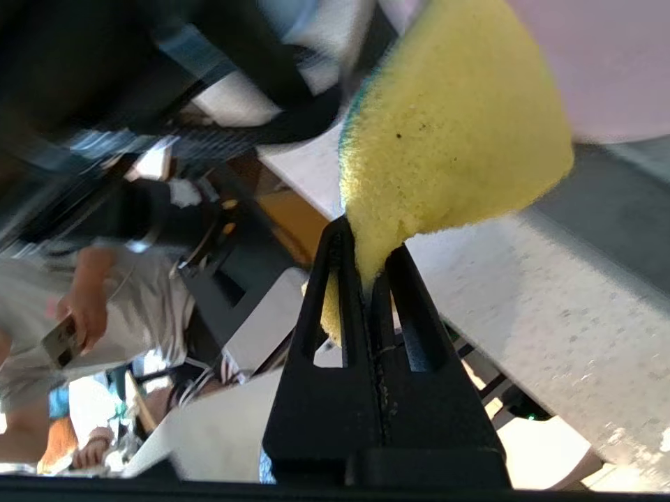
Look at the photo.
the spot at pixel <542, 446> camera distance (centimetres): 107.9
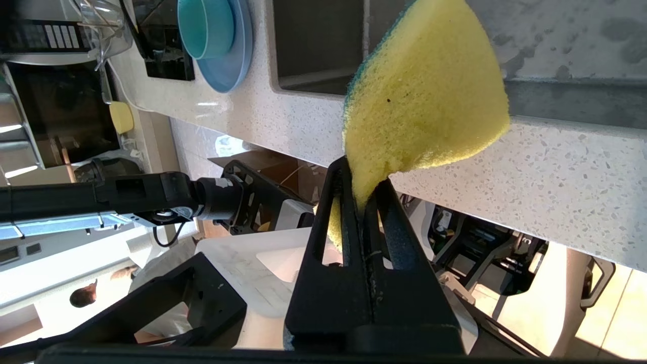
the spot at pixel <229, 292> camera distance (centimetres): 30.5
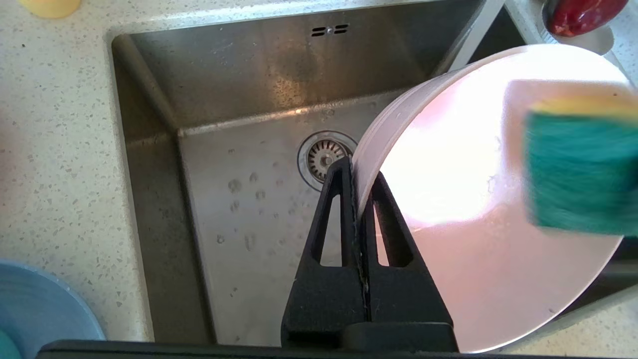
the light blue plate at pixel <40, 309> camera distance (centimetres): 24.7
